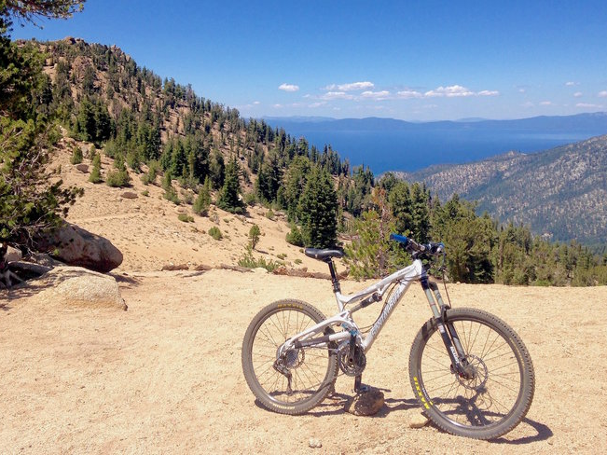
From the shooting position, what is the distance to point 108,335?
721 cm

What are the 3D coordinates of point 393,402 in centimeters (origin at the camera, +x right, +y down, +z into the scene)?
(99, 193, 473)

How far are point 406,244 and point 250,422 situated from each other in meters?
2.38

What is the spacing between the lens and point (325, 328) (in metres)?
4.43

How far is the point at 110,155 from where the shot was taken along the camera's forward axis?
51841 millimetres

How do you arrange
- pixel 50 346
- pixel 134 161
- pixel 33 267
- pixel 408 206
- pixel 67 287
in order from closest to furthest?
pixel 50 346 → pixel 67 287 → pixel 33 267 → pixel 134 161 → pixel 408 206

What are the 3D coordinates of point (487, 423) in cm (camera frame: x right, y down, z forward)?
(173, 185, 407)

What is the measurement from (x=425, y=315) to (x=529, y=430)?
4.36 metres

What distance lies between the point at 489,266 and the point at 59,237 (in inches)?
1679

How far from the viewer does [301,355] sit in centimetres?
462

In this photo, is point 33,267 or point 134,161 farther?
point 134,161

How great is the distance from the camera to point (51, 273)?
10199 mm

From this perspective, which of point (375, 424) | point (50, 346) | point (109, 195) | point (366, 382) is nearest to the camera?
point (375, 424)

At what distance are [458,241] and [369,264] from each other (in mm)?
28045

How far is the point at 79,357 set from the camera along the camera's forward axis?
19.9 ft

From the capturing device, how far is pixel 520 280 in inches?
1462

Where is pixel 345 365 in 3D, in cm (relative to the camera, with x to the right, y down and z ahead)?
(42, 139, 430)

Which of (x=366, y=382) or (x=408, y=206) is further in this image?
(x=408, y=206)

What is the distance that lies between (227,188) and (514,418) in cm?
5892

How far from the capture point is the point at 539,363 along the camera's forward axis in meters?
6.12

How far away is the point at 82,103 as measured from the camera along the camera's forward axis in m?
61.4

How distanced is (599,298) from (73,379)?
9.89m

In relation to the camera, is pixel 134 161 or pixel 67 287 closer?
pixel 67 287
